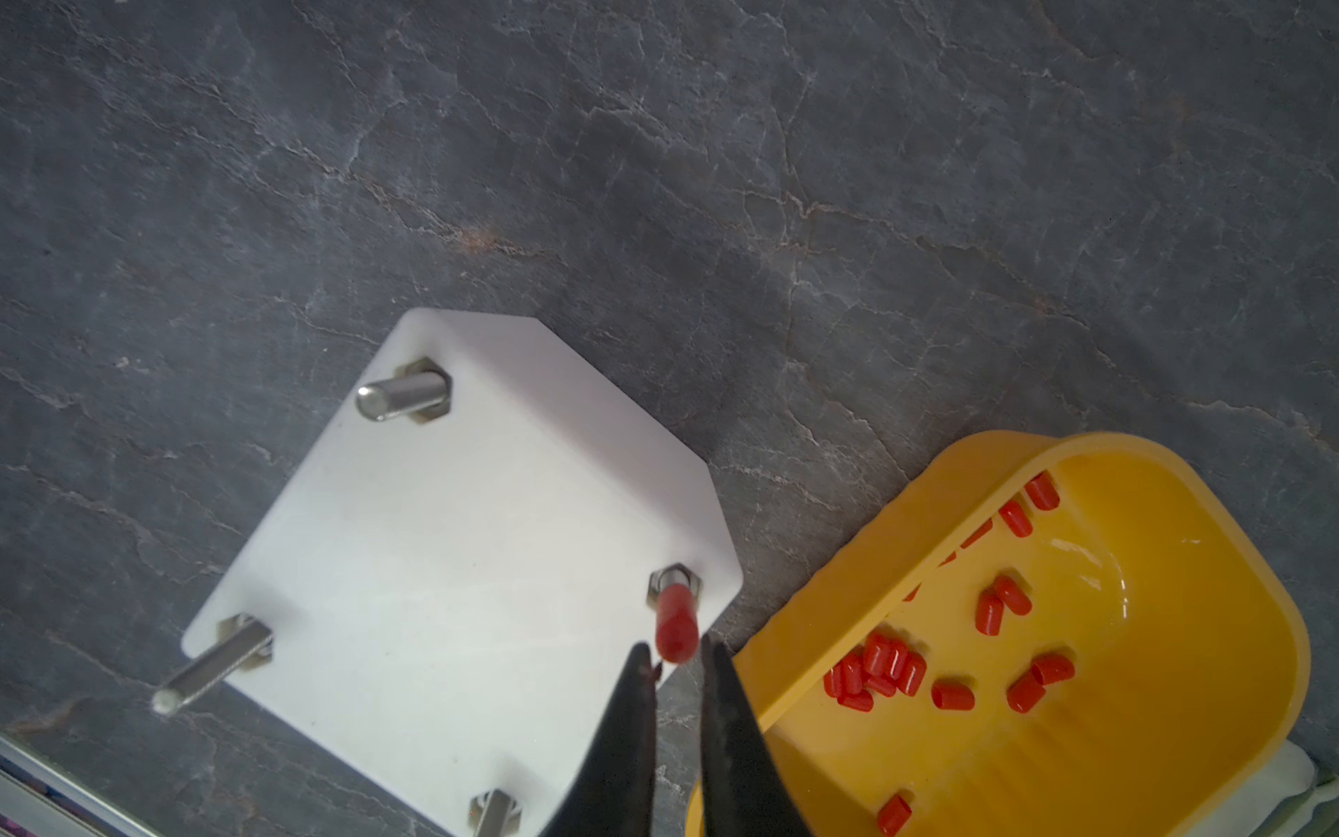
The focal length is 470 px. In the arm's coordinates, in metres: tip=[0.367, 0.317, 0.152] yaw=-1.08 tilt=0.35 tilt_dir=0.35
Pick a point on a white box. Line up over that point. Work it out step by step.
White box: at (449, 566)
Where the gripper would land: (670, 600)
Error right in the picture ≈ -0.057 m
Error up in the picture ≈ 0.009 m
Picture right, in the arm's axes = (cos(yaw), sin(yaw)) = (cos(-1.08), sin(-1.08)) = (0.471, -0.882)
Picture up, in the arm's axes = (-sin(yaw), cos(yaw)) = (0.882, 0.471)
Move = error right × picture right + error up × picture up = -0.057 × (0.471, -0.882) + 0.009 × (0.882, 0.471) = (-0.019, 0.055) m
Target = tip + move = (0.367, 0.317) + (-0.019, 0.055) = (0.348, 0.372) m
Length of the move = √((-0.019)² + 0.055²) = 0.058 m
Lined up already (within 0.02 m)? 0.058 ≥ 0.02, so no
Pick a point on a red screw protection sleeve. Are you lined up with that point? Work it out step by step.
Red screw protection sleeve: at (675, 628)
Where the gripper would land: (670, 600)
Error right in the picture ≈ 0.000 m
Error up in the picture ≈ 0.008 m (measured parallel to the ground, though from here the point appears below the landing spot)
Picture right, in the arm's axes = (cos(yaw), sin(yaw)) = (cos(-1.08), sin(-1.08)) = (0.471, -0.882)
Picture up, in the arm's axes = (-sin(yaw), cos(yaw)) = (0.882, 0.471)
Move = error right × picture right + error up × picture up = 0.000 × (0.471, -0.882) + 0.008 × (0.882, 0.471) = (0.007, 0.004) m
Target = tip + move = (0.367, 0.317) + (0.007, 0.004) = (0.374, 0.321) m
Length of the move = √(0.007² + 0.004²) = 0.008 m
Lined up (within 0.02 m)? 0.008 < 0.02, so yes
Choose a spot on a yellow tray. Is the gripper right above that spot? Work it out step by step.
Yellow tray: at (1159, 725)
Where the gripper would land: (670, 600)
Error right in the picture ≈ 0.235 m
Error up in the picture ≈ -0.102 m
Picture right, in the arm's axes = (cos(yaw), sin(yaw)) = (cos(-1.08), sin(-1.08)) = (0.471, -0.882)
Picture up, in the arm's axes = (-sin(yaw), cos(yaw)) = (0.882, 0.471)
Move = error right × picture right + error up × picture up = 0.235 × (0.471, -0.882) + (-0.102) × (0.882, 0.471) = (0.021, -0.255) m
Target = tip + move = (0.367, 0.317) + (0.021, -0.255) = (0.388, 0.062) m
Length of the move = √(0.021² + (-0.255)²) = 0.256 m
Lined up (within 0.02 m)? 0.256 ≥ 0.02, so no
